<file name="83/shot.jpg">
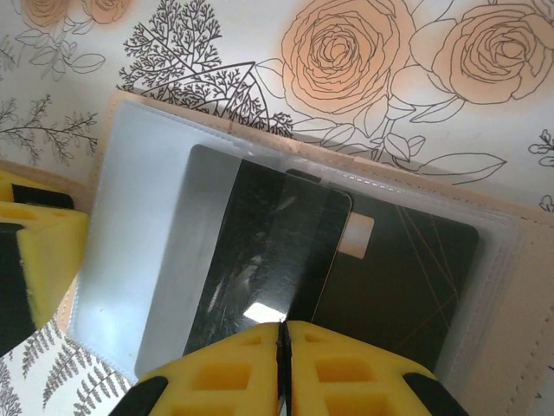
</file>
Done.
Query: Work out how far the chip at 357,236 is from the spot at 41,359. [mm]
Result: 158 millimetres
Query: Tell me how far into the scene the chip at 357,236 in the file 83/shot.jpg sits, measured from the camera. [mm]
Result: 90 millimetres
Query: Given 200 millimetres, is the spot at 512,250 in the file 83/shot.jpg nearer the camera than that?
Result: Yes
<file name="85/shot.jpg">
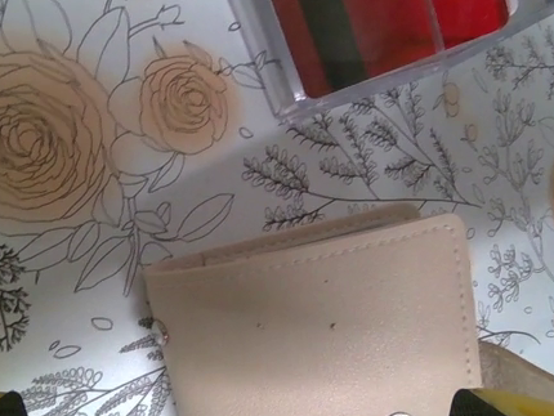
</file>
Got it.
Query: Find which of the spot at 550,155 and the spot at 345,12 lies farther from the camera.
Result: The spot at 550,155
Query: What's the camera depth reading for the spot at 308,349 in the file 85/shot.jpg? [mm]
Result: 119 millimetres
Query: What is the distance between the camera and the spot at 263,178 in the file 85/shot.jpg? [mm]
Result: 149 millimetres
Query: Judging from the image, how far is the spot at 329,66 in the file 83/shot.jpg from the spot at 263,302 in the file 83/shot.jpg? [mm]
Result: 74 millimetres
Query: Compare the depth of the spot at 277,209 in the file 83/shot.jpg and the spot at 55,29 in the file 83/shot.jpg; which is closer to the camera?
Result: The spot at 277,209 in the file 83/shot.jpg
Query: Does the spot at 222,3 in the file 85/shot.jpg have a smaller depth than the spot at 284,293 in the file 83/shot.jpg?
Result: No
